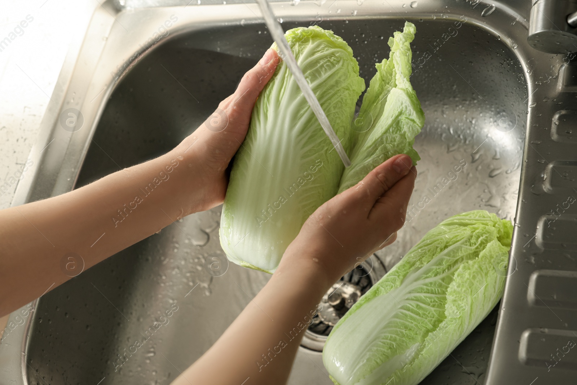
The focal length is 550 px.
<question>From end to end, how long is the sink drain strainer? (in cm) Digits only.</question>
<answer>10.5</answer>
<question>The sink drain strainer is how far from the camera? (in cm) Digits only.</question>
<answer>50.1</answer>
